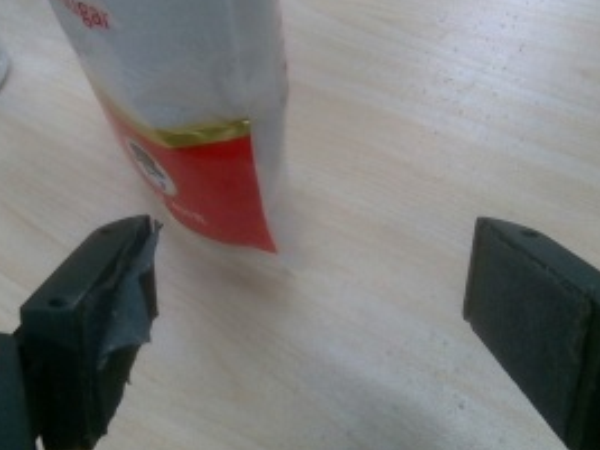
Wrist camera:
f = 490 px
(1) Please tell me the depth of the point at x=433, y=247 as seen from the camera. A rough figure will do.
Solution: 0.17 metres
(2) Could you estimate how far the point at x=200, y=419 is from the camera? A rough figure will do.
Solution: 0.14 metres
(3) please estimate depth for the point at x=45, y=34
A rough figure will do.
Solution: 0.25 metres
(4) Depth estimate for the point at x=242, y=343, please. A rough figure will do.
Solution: 0.15 metres
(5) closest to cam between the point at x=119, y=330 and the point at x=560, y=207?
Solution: The point at x=119, y=330
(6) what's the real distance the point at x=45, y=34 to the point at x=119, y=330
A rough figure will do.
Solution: 0.24 metres
